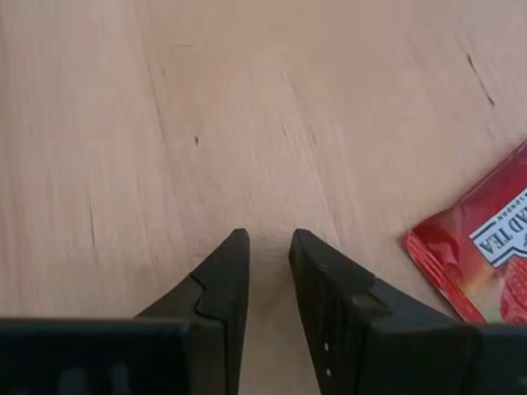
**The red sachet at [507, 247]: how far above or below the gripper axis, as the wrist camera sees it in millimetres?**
5 mm up

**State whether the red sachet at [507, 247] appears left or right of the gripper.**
right

